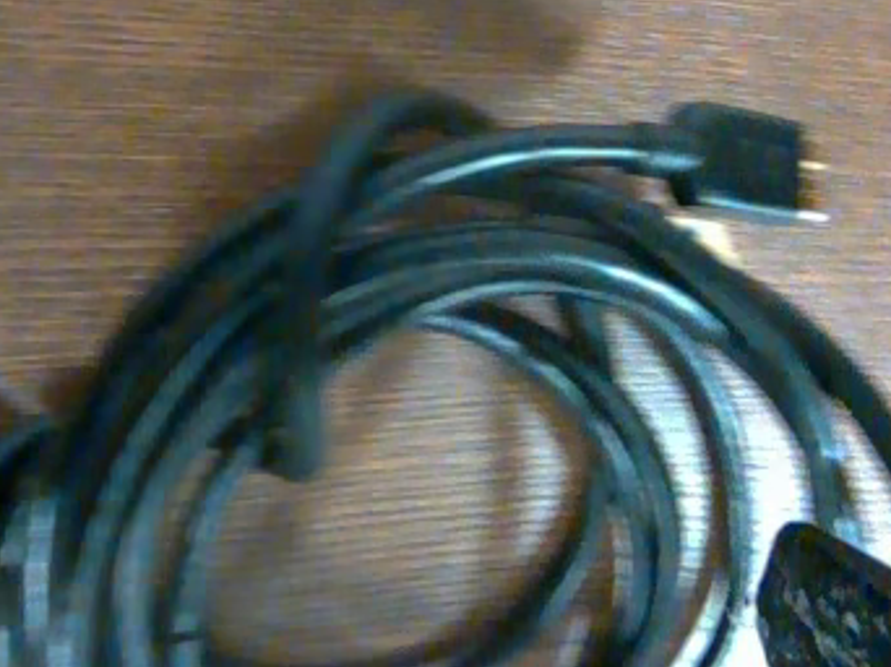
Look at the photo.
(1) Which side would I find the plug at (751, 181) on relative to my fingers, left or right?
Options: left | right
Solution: right
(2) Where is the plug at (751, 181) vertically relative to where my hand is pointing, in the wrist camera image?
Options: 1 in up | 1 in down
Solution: 1 in up
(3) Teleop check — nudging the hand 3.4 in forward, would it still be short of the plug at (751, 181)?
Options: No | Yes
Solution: No
